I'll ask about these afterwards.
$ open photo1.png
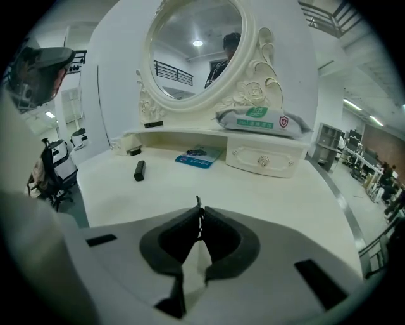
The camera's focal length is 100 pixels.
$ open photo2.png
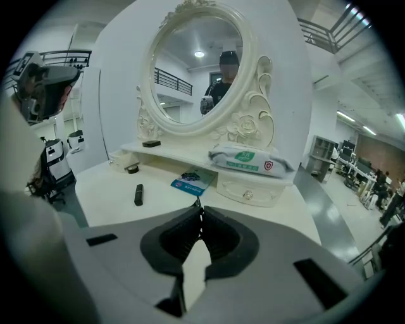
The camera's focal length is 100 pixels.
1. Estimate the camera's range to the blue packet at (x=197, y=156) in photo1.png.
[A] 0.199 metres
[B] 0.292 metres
[B] 0.292 metres
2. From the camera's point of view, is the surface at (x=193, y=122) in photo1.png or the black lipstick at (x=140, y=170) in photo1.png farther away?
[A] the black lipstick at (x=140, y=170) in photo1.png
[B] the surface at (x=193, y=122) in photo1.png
[B] the surface at (x=193, y=122) in photo1.png
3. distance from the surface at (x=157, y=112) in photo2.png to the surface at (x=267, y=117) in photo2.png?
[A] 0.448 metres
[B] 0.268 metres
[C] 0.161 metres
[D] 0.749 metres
[A] 0.448 metres
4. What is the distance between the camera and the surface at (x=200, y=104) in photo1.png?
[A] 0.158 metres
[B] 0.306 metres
[B] 0.306 metres
